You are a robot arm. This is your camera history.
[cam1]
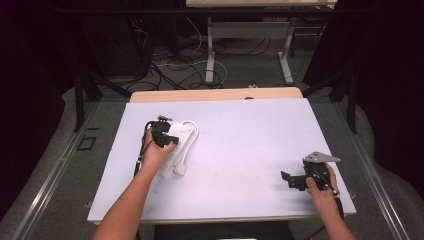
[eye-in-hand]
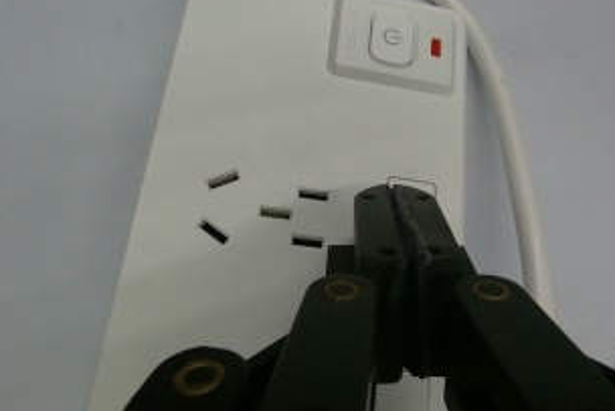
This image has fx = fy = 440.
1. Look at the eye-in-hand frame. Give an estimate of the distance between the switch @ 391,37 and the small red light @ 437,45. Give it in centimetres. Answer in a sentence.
The distance of the switch @ 391,37 from the small red light @ 437,45 is about 1.5 cm.
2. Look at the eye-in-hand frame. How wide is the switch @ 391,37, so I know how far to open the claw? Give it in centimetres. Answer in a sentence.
To grasp the switch @ 391,37, the gripper must open about 1.3 cm.
